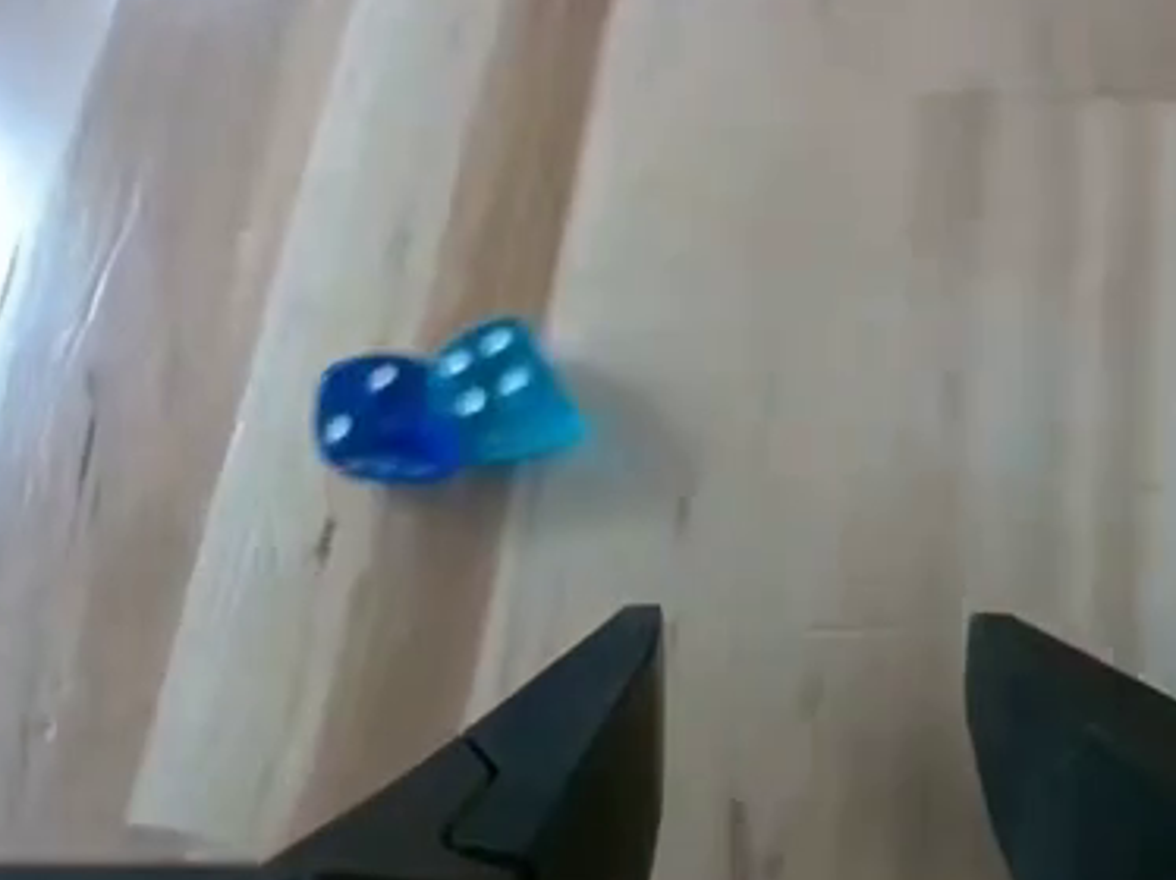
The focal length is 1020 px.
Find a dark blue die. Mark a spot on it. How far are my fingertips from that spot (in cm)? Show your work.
Where the fingertips would meet: pixel (811, 670), depth ≈ 11.0 cm
Dark blue die: pixel (385, 435), depth ≈ 12.8 cm
Forward = object depth - fingertip depth = 12.8 - 11.0 = 1.8 cm
Right of the fingertips ≈ -5.2 cm
Down from the fingertips ≈ -2.6 cm
Total distance = sqrt(forward^2 + right^2 + down^2) = sqrt(1.8^2 + (-5.2)^2 + (-2.6)^2) = 6.1 cm
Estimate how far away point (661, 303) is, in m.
0.143
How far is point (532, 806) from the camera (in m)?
0.066
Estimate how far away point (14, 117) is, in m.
0.171
